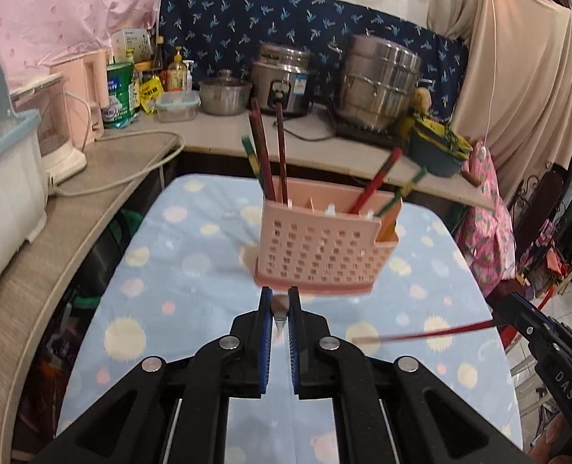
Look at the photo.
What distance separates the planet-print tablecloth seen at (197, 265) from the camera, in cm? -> 36.9
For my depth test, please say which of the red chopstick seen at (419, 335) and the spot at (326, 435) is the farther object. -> red chopstick seen at (419, 335)
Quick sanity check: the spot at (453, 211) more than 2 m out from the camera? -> no
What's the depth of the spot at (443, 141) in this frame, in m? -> 0.647
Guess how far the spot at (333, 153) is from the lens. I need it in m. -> 0.682
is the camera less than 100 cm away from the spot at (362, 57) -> yes
